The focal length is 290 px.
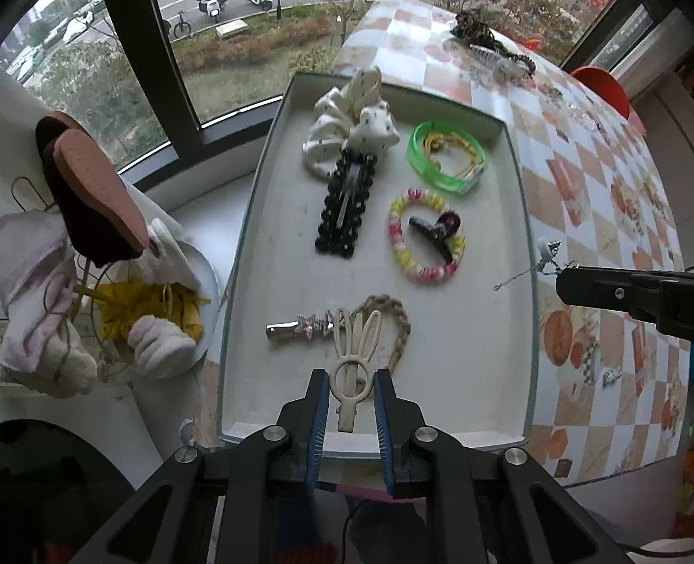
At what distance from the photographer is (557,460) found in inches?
7.35

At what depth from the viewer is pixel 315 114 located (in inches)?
9.13

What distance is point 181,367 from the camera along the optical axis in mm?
582

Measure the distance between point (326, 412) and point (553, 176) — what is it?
0.357 meters

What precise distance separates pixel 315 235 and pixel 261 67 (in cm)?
179.9

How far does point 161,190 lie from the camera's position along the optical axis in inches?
27.41

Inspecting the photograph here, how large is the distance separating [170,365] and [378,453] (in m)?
0.528

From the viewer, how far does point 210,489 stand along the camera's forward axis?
0.058 m

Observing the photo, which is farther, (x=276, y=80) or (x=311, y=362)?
(x=276, y=80)

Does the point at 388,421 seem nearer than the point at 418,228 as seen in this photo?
Yes

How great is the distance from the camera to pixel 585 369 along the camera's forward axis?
215 mm

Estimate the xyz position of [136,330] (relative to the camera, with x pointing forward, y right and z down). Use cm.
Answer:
(47.5, -42.8, 9.0)

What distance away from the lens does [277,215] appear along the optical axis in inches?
8.26

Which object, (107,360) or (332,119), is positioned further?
(107,360)

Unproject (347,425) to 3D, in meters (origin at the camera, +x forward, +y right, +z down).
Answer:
(0.118, 0.000, 0.063)

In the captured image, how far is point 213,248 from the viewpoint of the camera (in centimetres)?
79.1

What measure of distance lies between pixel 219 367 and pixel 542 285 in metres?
0.274

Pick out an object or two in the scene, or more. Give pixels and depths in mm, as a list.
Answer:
- cream rabbit-eared plastic hair clip [352, 358]: 126 mm
- shallow white cardboard tray [521, 178]: 216 mm
